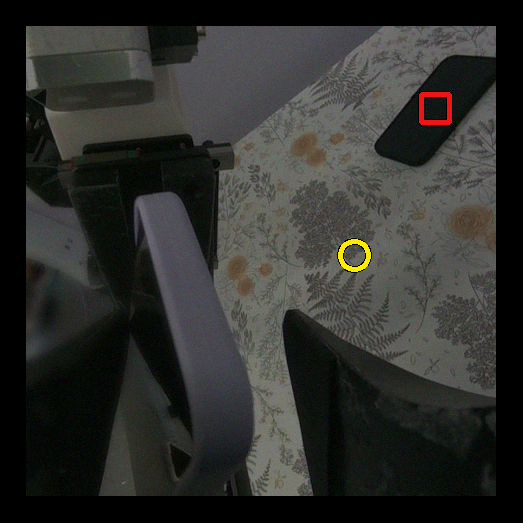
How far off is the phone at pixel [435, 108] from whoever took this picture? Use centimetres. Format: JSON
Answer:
{"value_cm": 47.3}
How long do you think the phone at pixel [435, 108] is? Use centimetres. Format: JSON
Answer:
{"value_cm": 15.5}
